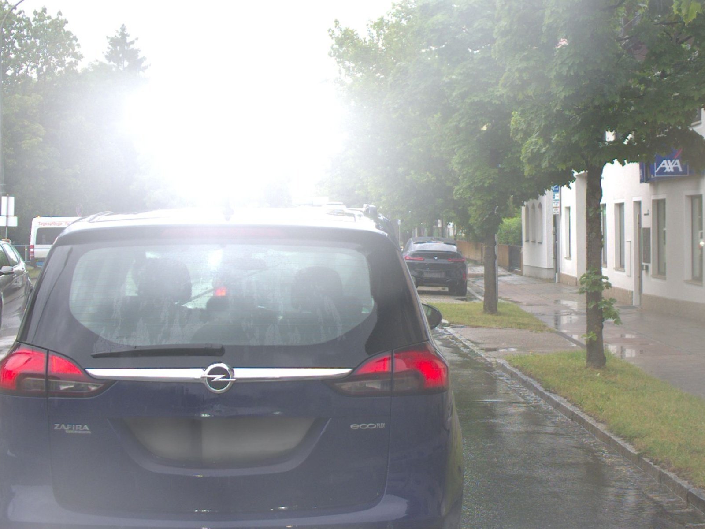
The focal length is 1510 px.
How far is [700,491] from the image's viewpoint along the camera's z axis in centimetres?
875

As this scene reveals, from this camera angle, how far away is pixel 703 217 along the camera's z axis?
28.3 m

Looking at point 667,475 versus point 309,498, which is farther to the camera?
point 667,475

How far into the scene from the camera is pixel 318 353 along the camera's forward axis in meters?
5.19

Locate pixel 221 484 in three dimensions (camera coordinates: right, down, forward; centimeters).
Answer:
(-45, 75, 516)

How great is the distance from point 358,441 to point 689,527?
356cm

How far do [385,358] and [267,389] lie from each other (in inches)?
16.8

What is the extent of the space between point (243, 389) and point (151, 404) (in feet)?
1.03

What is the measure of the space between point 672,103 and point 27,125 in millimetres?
43596

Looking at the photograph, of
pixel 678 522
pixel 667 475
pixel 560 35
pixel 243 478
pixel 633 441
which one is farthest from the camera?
pixel 560 35

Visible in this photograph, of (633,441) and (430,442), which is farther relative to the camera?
(633,441)

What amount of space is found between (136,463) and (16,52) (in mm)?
54071

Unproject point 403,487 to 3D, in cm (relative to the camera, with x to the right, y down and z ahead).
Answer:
(18, 76, 521)

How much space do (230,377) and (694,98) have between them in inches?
439

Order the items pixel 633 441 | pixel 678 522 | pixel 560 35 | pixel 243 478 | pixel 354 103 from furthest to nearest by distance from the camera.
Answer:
1. pixel 354 103
2. pixel 560 35
3. pixel 633 441
4. pixel 678 522
5. pixel 243 478

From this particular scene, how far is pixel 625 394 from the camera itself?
1419 cm

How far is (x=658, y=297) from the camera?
3277cm

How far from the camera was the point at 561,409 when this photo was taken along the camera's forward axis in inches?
556

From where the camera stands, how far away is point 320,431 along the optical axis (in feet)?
16.9

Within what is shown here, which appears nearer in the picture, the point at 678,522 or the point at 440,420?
the point at 440,420

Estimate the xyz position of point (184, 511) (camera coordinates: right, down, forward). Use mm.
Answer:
(-570, 834, 5138)

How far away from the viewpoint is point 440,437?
5.28 m

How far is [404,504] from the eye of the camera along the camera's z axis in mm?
5277
